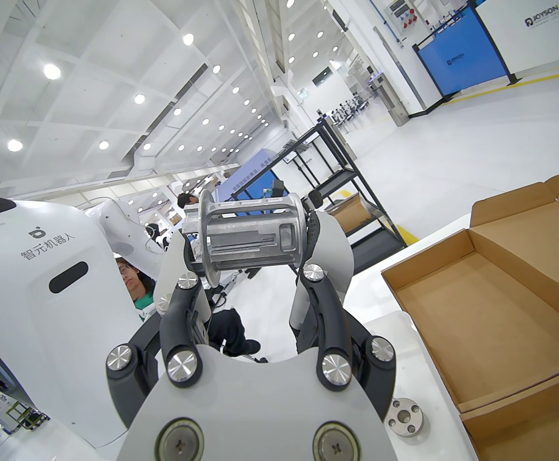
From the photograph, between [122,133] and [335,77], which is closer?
[122,133]

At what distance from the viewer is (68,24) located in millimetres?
1924

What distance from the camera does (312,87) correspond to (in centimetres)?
503.7

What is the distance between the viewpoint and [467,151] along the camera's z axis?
1.87 m

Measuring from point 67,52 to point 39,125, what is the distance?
3.395 feet

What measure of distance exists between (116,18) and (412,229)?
12.589 feet

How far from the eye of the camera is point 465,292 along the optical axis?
0.40 m

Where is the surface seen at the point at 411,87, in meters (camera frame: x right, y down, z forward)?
(2.622, -2.541, 3.432)

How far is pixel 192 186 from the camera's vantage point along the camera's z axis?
526.9cm

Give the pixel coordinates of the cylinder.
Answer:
(245,236)

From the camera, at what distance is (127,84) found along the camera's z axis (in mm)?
3081

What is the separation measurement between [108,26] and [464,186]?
158.49 inches

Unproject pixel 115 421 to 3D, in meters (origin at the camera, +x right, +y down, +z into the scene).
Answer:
(-0.255, 0.330, 0.349)

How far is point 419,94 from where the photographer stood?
11.325 ft

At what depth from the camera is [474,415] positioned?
0.740 feet

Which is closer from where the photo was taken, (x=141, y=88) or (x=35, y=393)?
(x=35, y=393)

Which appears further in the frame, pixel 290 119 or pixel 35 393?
pixel 290 119

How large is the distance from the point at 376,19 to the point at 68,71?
456.0 cm
